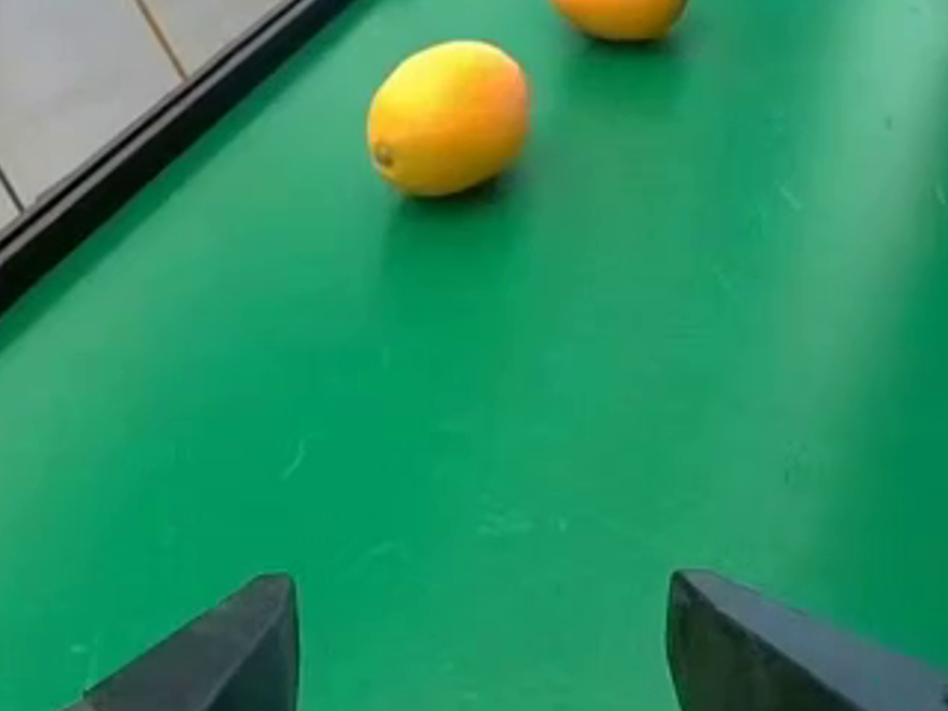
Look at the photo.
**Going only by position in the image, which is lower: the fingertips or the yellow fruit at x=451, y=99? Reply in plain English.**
The fingertips are lower in the image.

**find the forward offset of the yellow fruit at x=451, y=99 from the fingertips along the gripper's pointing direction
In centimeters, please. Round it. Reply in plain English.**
Looking down the gripper's axis, the fingertips are behind the yellow fruit at x=451, y=99 by 31 cm.

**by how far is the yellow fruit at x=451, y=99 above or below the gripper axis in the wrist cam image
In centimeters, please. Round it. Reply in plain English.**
According to the wrist camera, the yellow fruit at x=451, y=99 sits relative to the claw's center line at 6 cm up.

